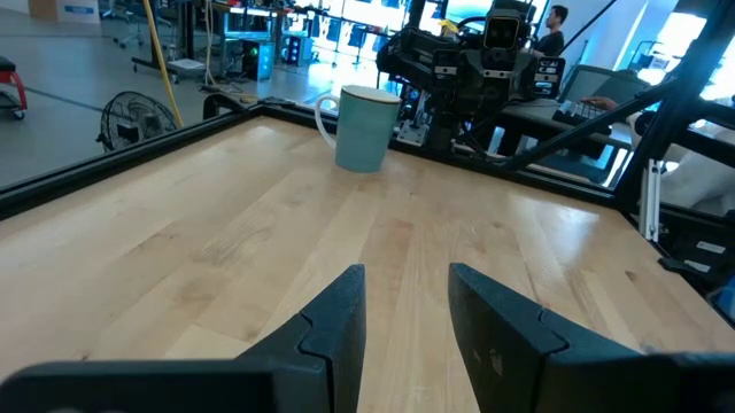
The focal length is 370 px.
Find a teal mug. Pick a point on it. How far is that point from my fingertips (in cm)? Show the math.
Where the fingertips would meet: pixel (405, 275), depth ~ 11.0 cm
Teal mug: pixel (369, 104), depth ~ 53.9 cm
Forward = object depth - fingertip depth = 53.9 - 11.0 = 42.9 cm
Right of the fingertips ~ -1.2 cm
Down from the fingertips ~ -17.2 cm
Total distance = sqrt(forward**2 + right**2 + down**2) = sqrt(42.9**2 + (-1.2)**2 + (-17.2)**2) = 46.2 cm
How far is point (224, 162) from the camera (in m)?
0.53
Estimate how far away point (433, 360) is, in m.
0.28
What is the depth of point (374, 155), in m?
0.59
